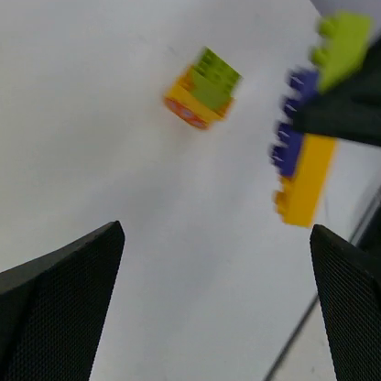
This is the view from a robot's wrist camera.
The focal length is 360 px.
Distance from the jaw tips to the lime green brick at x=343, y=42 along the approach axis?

Depth-wise, along the approach, the lime green brick at x=343, y=42 lies in front of the fingers by 3.8 in.

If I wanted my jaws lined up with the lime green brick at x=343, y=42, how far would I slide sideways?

I need to move sideways to line up with the lime green brick at x=343, y=42, and the move is 2.6 in right.

